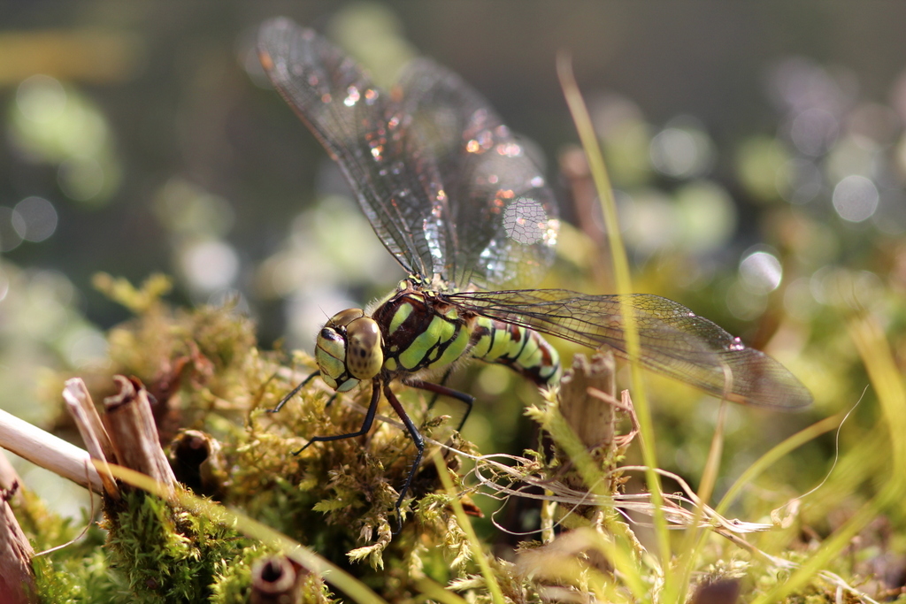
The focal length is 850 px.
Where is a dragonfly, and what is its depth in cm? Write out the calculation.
Pixel: (471, 248)
Opposite edges: (258, 53), (802, 407)
Span in pixels = sqrt((802 - 258)^2 + (407 - 53)^2) = 649 px
Physical span: about 7.6 cm
Depth = focal length * physical span / span in pixels = 850 * 7.6 / 649 = 10.0 cm
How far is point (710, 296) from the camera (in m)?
0.13
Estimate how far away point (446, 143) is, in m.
0.11
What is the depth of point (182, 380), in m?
0.09
